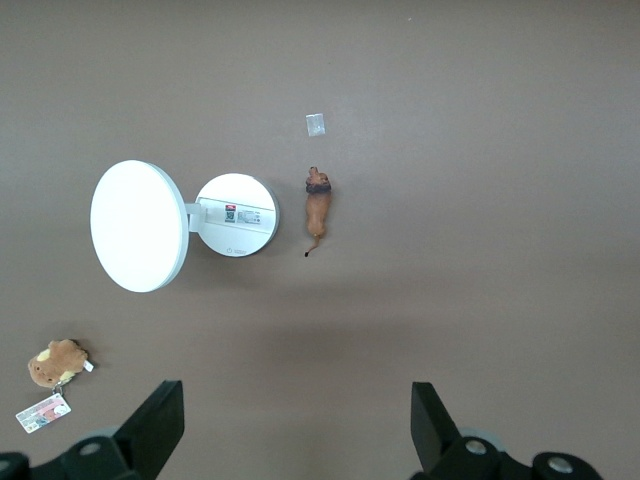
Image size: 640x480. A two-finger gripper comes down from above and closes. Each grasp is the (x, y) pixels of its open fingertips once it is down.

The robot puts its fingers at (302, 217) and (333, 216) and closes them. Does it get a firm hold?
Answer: Yes

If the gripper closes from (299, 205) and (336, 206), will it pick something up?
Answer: Yes

